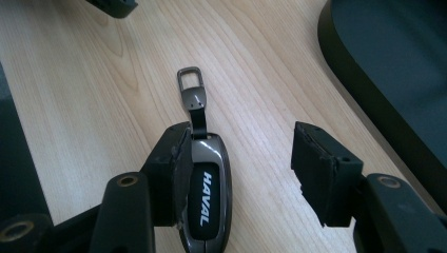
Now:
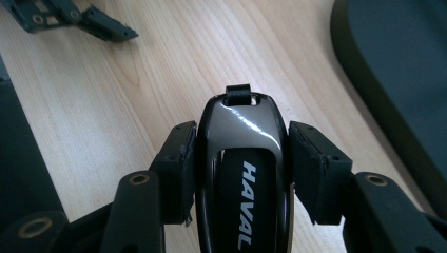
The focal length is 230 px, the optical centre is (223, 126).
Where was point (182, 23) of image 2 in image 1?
[181, 33]
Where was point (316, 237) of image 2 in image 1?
[323, 239]
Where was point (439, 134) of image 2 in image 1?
[431, 130]
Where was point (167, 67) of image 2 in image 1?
[165, 73]
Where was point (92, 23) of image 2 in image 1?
moved
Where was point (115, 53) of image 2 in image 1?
[115, 59]
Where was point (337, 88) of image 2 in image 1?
[330, 89]
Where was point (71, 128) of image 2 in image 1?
[66, 131]
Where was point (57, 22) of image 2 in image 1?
moved
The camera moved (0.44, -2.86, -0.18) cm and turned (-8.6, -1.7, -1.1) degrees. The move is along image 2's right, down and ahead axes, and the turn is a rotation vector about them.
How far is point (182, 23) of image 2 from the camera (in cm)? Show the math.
In image 1: (181, 33)
Lens distortion: small
Without the rotation = (181, 33) rotated by (8.6, 1.7, 1.1) degrees = (187, -10)
Disparity in y = -10 - 23 = -33 px
Pixels from centre = -10 - 126 = -136 px
Depth = (focal length × move down - pixels from centre × move ahead) / disparity = (230 × (-2.86) - (-136) × (-0.18)) / (-33) = (-657.8 - 24.48) / (-33) = -682.28 / (-33) = 20.7 cm
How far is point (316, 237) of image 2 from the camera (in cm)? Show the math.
In image 1: (323, 239)
Lens distortion: small
Without the rotation = (323, 239) rotated by (8.6, 1.7, 1.1) degrees = (323, 202)
Disparity in y = 202 - 237 = -35 px
Pixels from centre = 202 - 126 = 76 px
Depth = (focal length × move down - pixels from centre × move ahead) / disparity = (230 × (-2.86) - 76 × (-0.18)) / (-35) = (-657.8 - (-13.68)) / (-35) = -644.12 / (-35) = 18.4 cm
